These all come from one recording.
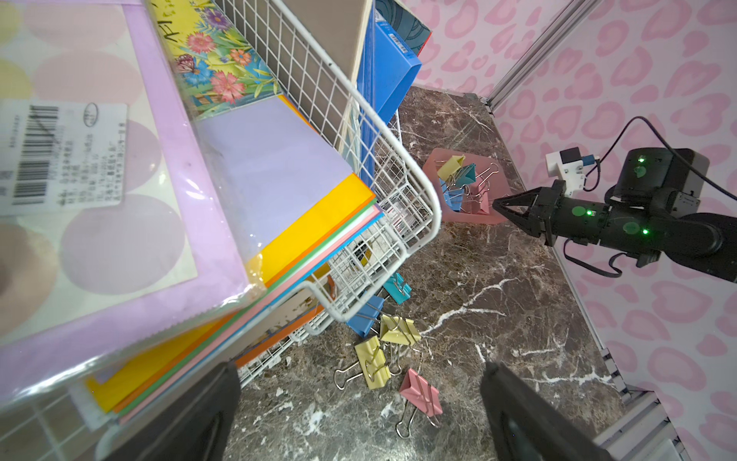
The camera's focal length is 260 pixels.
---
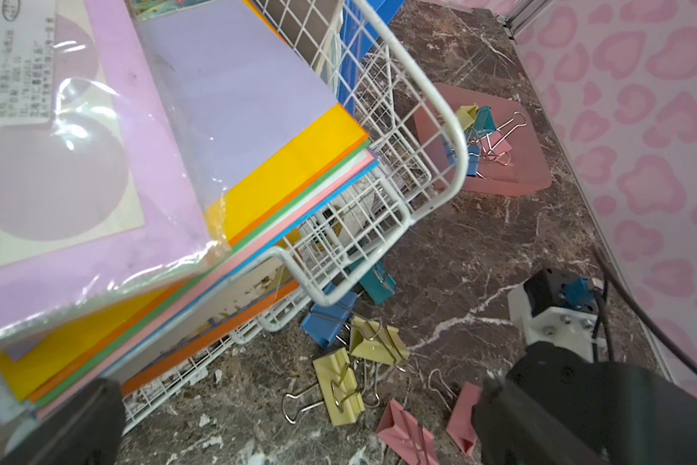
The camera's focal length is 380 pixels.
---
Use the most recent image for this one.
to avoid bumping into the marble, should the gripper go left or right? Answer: right
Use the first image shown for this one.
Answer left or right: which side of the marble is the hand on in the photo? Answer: left
